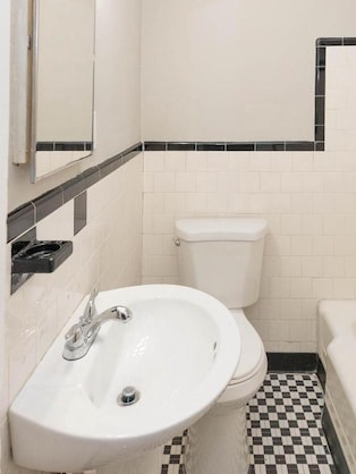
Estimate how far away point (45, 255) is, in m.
0.896
